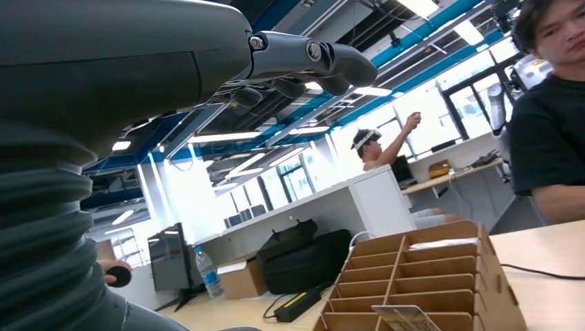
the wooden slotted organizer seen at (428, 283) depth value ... 34.8 centimeters
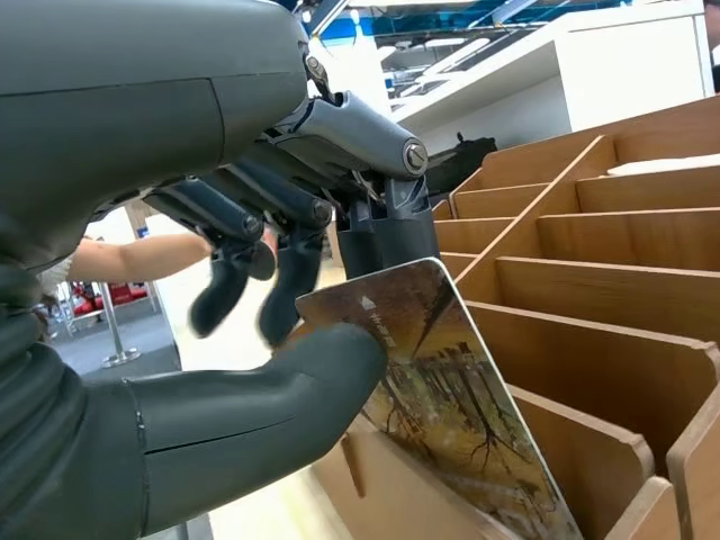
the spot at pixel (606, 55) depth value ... 46.0 centimeters
